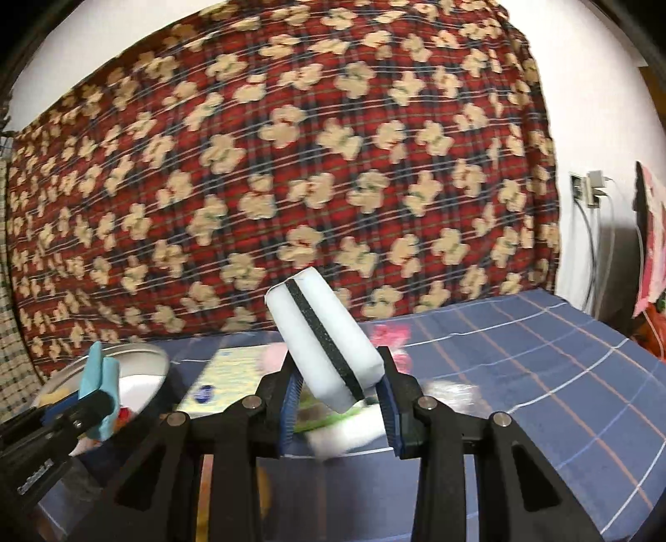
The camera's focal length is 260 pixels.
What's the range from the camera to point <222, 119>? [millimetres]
332
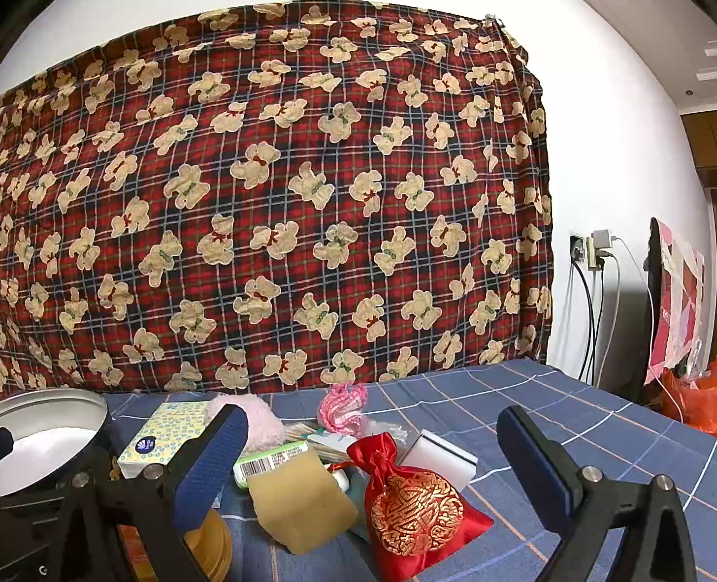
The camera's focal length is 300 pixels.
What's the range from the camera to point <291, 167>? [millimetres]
436
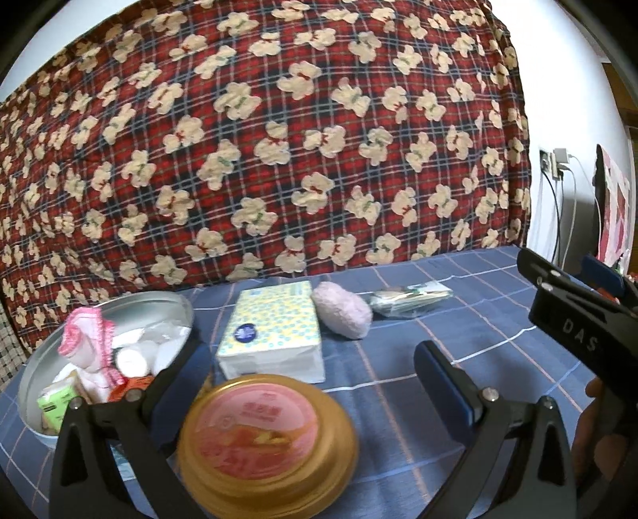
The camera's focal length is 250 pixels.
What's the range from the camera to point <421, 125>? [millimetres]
390
